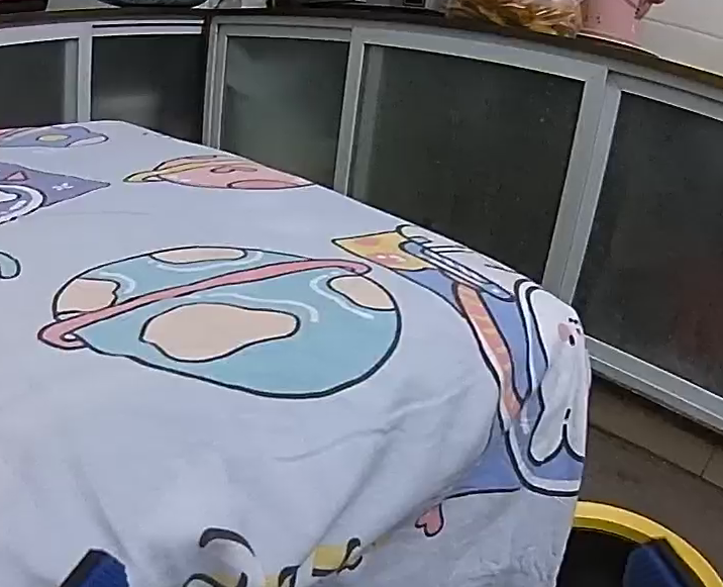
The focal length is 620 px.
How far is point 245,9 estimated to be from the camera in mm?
1583

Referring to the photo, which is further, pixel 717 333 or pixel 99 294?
pixel 717 333

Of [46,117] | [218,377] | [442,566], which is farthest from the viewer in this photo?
[46,117]

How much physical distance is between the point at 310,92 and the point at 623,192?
81.0 centimetres

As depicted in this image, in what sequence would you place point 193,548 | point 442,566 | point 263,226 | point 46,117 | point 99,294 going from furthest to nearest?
point 46,117 > point 263,226 > point 442,566 > point 99,294 > point 193,548

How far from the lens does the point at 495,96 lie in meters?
1.194

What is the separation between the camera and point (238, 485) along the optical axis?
20.8 centimetres

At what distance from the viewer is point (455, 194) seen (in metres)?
1.318

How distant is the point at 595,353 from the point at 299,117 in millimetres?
927

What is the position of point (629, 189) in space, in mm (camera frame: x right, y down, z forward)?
(495, -206, 1079)

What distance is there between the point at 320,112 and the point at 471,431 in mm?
1324

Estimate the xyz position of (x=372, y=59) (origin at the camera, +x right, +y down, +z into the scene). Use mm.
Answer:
(22, -542, 1364)

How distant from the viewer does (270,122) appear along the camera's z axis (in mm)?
1640

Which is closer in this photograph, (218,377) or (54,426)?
(54,426)

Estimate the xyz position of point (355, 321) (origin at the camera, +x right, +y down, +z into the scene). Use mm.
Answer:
(-3, 14, 306)

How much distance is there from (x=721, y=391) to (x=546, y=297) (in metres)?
0.854

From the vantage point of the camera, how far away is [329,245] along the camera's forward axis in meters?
0.415

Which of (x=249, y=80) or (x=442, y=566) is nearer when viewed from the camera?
(x=442, y=566)

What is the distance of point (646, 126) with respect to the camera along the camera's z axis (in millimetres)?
1024

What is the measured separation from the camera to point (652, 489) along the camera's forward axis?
104.6cm

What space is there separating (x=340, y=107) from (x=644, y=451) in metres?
1.039

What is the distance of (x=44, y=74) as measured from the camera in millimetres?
1363

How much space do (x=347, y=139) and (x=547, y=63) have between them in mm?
525
